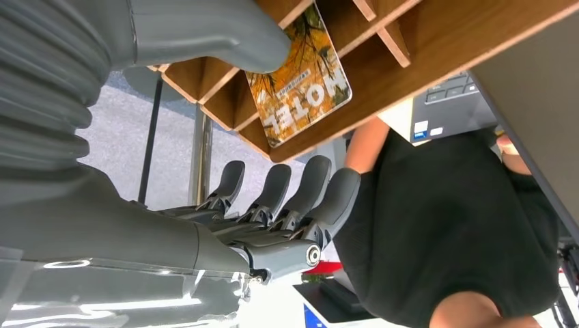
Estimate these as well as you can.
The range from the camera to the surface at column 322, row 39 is 5.6 inches.
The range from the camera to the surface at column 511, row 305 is 18.3 inches.
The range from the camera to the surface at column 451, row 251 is 20.0 inches.
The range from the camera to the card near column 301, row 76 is 6.0 inches.
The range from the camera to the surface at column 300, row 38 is 6.0 inches.
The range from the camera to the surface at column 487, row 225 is 20.0 inches.
